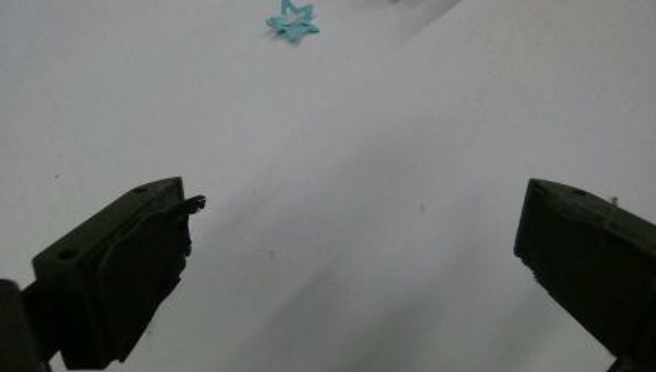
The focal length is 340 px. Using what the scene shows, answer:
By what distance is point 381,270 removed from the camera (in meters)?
0.13

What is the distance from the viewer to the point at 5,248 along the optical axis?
15.1 centimetres

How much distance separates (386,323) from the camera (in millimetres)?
124

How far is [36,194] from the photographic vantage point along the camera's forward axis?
0.535 feet

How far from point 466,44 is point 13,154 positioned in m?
0.25

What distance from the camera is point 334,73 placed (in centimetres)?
18.1

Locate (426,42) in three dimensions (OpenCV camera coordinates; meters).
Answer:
(0.054, -0.079, 0.185)

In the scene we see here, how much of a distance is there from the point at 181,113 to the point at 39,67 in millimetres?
108

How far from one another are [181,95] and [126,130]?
0.03 meters

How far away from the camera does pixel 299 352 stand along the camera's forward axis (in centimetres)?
12.2

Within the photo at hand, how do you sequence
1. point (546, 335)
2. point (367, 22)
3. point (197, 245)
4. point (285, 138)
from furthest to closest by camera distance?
point (367, 22)
point (285, 138)
point (197, 245)
point (546, 335)

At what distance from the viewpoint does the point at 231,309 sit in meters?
0.13

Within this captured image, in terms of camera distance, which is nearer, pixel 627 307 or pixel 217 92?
pixel 627 307

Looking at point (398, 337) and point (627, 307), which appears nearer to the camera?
point (627, 307)

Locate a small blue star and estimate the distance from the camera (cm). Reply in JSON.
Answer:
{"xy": [294, 20], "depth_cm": 19.9}

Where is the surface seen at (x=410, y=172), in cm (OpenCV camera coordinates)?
(3.7, -0.6, 15.1)

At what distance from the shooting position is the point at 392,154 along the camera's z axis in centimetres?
15.6

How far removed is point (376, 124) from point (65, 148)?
162mm
